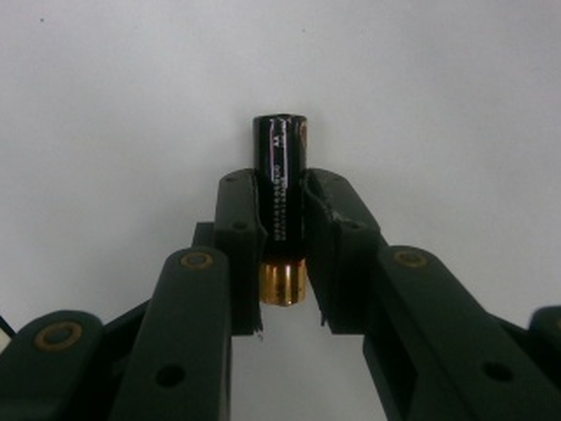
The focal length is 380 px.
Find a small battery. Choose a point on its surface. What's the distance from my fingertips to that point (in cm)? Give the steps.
Where the fingertips would meet: pixel (282, 232), depth ≈ 11.2 cm
Small battery: pixel (281, 127), depth ≈ 8.4 cm
Forward = object depth - fingertip depth = 8.4 - 11.2 = -2.8 cm
Right of the fingertips ≈ -0.2 cm
Down from the fingertips ≈ -2.5 cm
Straight-line distance = sqrt(forward^2 + right^2 + down^2) = sqrt((-2.8)^2 + (-0.2)^2 + (-2.5)^2) = 3.8 cm
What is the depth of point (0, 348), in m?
0.241
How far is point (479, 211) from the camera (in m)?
0.110
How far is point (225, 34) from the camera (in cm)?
10.6
